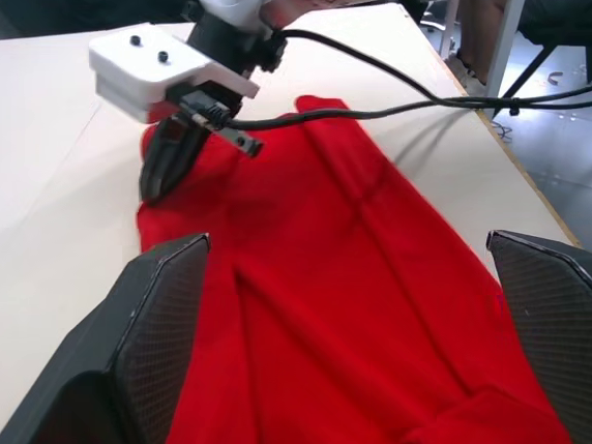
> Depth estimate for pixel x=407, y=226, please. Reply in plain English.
The camera sees pixel x=407, y=226 at a depth of 0.281 m.
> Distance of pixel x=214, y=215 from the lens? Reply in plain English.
Pixel x=214, y=215 is at a depth of 0.307 m.
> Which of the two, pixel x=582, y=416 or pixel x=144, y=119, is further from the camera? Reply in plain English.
Measured from the camera, the farther of pixel x=582, y=416 and pixel x=144, y=119 is pixel x=144, y=119.
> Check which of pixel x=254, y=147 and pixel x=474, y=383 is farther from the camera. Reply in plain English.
From the camera's viewpoint, the farther of pixel x=254, y=147 and pixel x=474, y=383 is pixel x=254, y=147.
